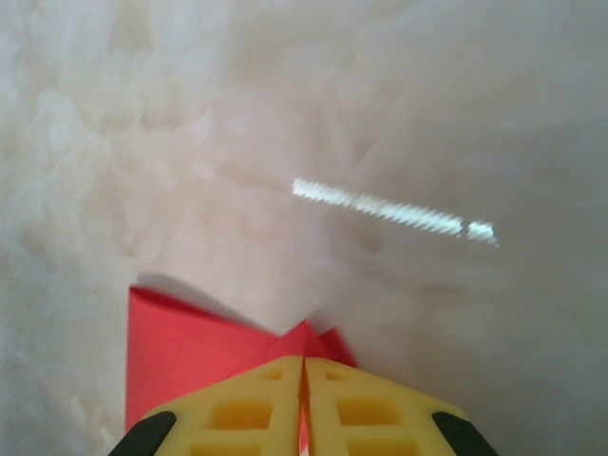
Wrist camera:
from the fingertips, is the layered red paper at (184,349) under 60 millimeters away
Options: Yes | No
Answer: Yes
